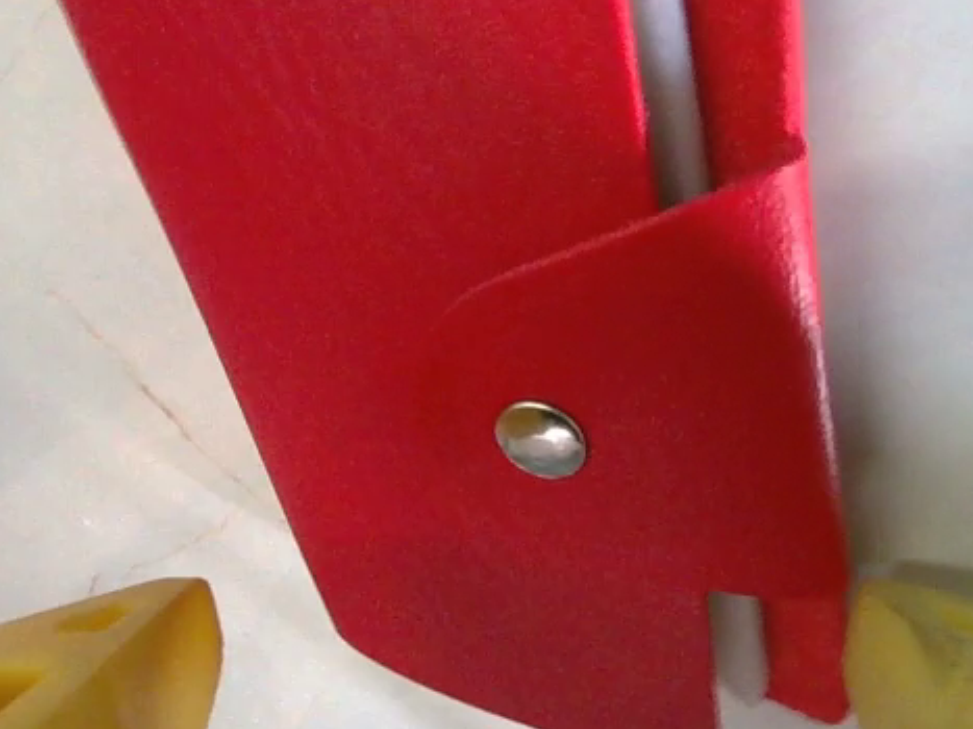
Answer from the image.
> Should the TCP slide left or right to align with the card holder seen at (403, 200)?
left
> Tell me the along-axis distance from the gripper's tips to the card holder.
0.011 metres
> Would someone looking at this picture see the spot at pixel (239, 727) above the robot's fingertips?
no
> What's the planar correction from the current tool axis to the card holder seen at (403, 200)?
left by 0.013 metres, then up by 0.046 metres
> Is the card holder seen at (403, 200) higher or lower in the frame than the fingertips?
higher
